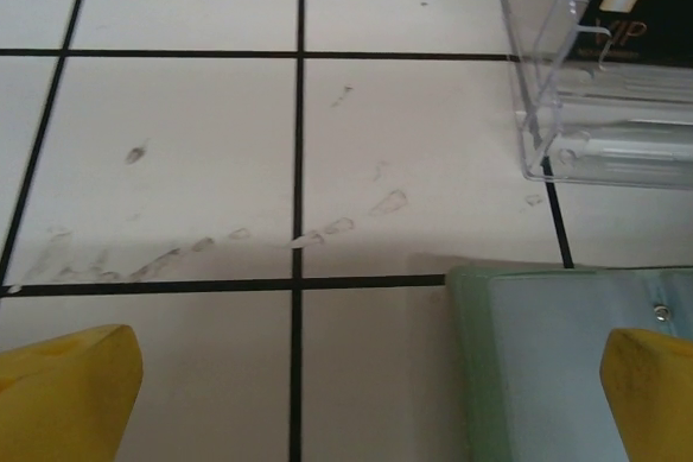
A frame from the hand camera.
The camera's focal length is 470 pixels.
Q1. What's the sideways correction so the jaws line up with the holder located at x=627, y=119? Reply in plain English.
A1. 112 mm to the right to line up with the holder located at x=627, y=119.

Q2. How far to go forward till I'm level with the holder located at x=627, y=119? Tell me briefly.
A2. Something like 126 mm.

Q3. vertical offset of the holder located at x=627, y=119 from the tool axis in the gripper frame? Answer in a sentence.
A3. Moving 5 mm up aligns it.

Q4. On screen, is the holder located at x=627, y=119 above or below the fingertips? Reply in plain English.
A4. In the camera image, the holder located at x=627, y=119 is above the fingertips.

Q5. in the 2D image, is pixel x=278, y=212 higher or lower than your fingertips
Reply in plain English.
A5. Pixel x=278, y=212 is higher in the 2D image.

